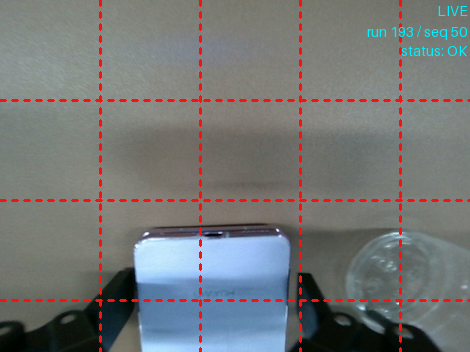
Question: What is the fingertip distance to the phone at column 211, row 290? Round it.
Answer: 3cm

